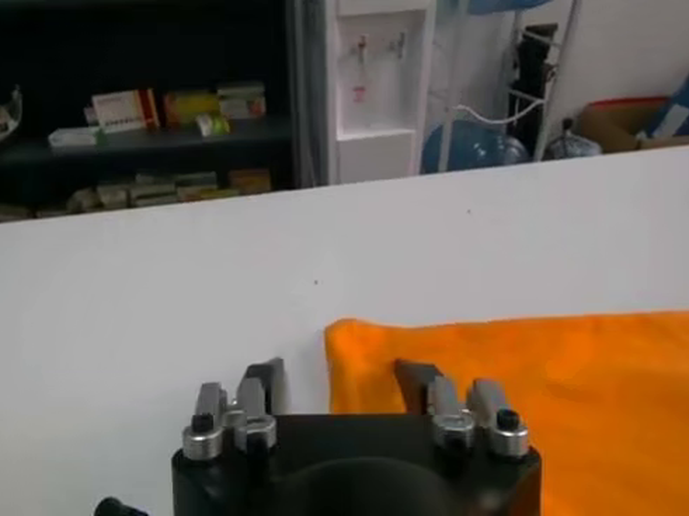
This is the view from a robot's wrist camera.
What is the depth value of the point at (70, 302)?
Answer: Close to 26.8 cm.
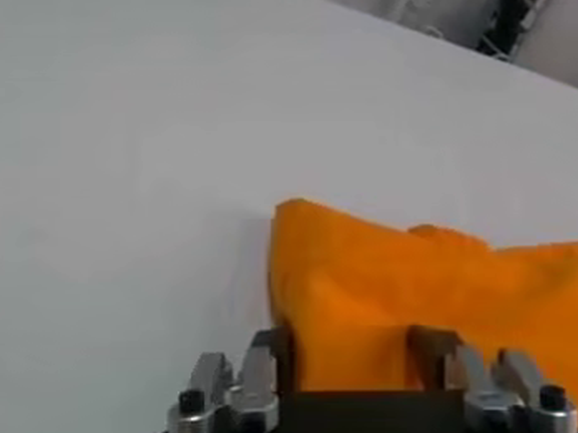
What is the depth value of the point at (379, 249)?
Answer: Close to 27.3 cm.
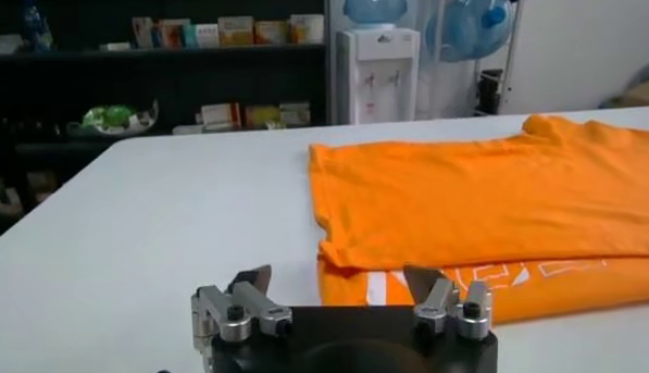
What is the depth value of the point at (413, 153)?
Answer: Close to 47.8 cm.
